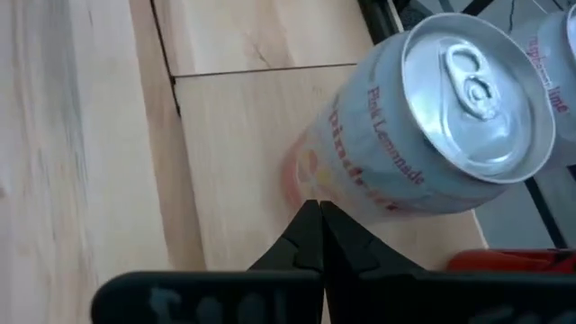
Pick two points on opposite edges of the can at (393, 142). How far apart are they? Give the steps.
Physical size ≈ 13.3 cm
Edges: (288, 198), (535, 68)
Size in the image = √((535 − 288)² + (198 − 68)²) = 279 px
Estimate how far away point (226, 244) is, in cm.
17.1
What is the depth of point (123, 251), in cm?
19.6
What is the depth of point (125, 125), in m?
0.220
